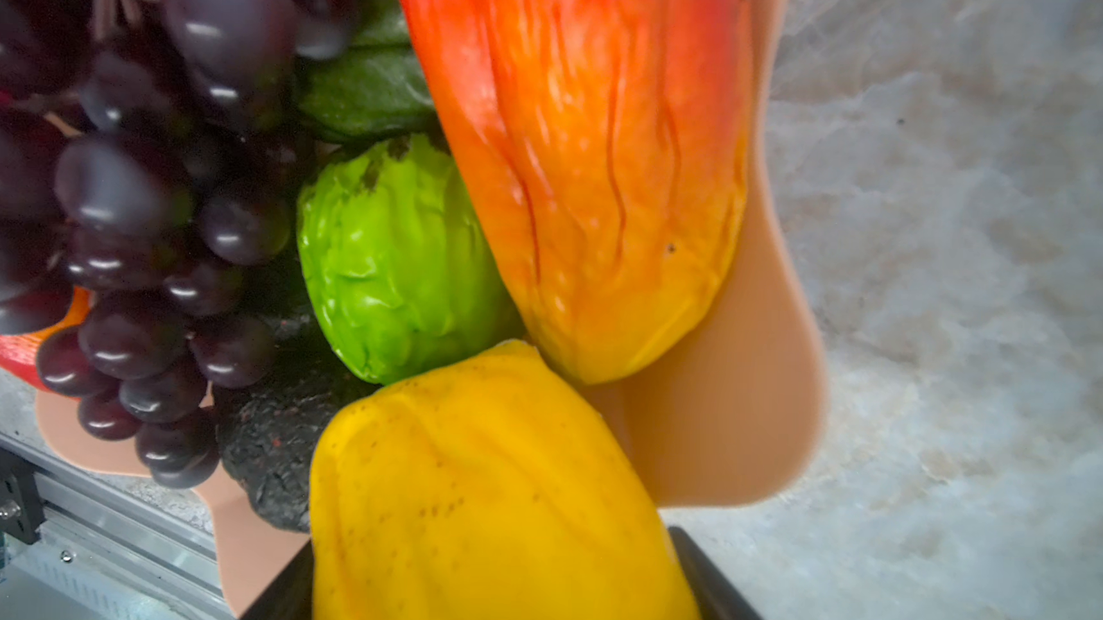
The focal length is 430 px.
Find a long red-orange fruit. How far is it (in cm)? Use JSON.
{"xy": [580, 25], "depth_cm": 5.2}
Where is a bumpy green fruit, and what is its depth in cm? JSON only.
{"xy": [409, 296], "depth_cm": 9.3}
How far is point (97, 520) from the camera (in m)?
0.307
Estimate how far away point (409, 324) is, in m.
0.097
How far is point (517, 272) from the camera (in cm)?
8.4
